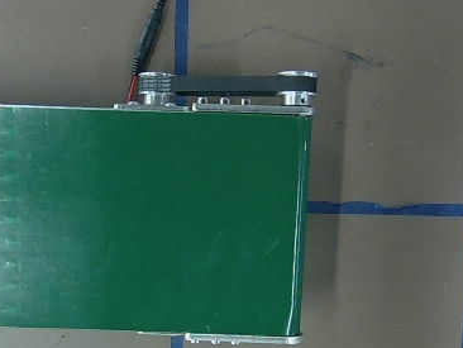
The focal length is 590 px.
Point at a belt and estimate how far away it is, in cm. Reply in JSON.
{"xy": [60, 210], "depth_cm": 39.2}
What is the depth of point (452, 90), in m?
0.45
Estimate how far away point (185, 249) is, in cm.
39.5
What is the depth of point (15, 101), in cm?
44.6
